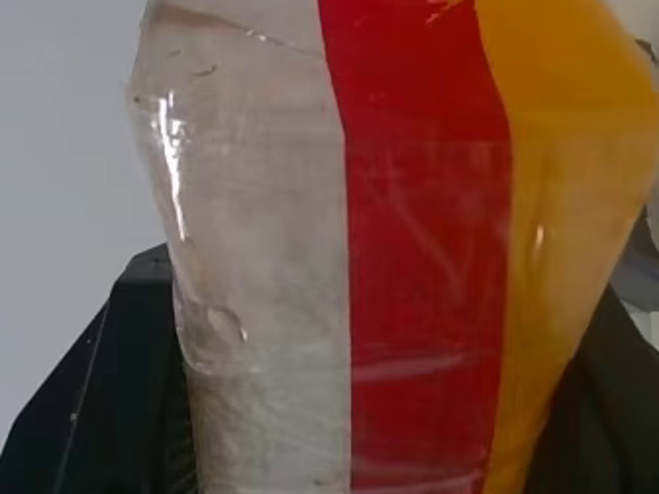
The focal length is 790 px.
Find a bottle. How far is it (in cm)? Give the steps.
Position in the image: (373, 200)
Endpoints: (153, 186), (648, 186)
Apparent size = 648 - 153 = 495 px
Real size ≈ 3.9 cm
Depth = focal length · real size / apparent size = 790 · 3.9 / 495 = 6.2 cm
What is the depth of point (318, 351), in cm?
6.4
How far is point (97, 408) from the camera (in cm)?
6.3
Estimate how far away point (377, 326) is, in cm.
6.1
